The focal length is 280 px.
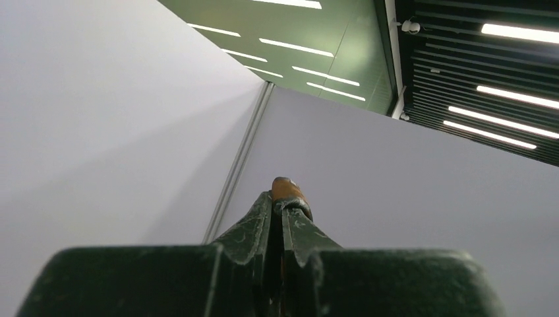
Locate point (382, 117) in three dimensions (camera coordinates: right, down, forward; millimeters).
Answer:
(295, -127, 825)

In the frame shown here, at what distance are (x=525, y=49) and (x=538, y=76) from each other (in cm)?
41.6

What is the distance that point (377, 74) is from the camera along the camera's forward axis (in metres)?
2.724

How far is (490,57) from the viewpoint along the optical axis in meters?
2.310

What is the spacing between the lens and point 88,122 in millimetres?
555

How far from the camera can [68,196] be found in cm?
56.8

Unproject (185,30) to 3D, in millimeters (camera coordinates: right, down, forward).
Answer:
(-226, -312, 669)

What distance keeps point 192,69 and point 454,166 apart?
0.723 meters

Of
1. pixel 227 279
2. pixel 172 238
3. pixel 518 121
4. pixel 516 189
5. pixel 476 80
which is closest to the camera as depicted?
pixel 227 279

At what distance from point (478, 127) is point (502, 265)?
364.1cm

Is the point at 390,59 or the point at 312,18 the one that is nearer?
the point at 312,18

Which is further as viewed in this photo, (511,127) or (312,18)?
(511,127)

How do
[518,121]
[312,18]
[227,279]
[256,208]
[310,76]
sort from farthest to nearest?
[518,121] > [310,76] > [312,18] > [256,208] > [227,279]

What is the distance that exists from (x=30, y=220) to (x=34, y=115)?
200 mm

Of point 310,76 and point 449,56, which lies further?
point 449,56

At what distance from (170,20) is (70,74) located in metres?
0.239

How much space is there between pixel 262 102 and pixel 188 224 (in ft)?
1.567

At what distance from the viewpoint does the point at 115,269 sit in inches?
1.28

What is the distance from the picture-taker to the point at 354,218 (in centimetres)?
82.1

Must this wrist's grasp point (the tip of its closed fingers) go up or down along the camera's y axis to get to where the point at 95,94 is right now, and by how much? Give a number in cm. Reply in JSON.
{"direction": "up", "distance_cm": 14.9}

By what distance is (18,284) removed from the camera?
1.785 feet

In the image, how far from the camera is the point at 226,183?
3.287 ft

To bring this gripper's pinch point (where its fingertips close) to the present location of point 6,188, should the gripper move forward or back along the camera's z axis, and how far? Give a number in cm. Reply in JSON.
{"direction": "forward", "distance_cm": 32.8}

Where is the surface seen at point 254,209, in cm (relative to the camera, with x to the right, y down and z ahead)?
(-1.0, 1.9, 11.3)

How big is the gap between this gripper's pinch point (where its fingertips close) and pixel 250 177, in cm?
84.5

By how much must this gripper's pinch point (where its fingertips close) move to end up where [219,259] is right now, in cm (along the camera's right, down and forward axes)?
(-0.5, -0.7, -11.4)

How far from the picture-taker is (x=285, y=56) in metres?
2.289
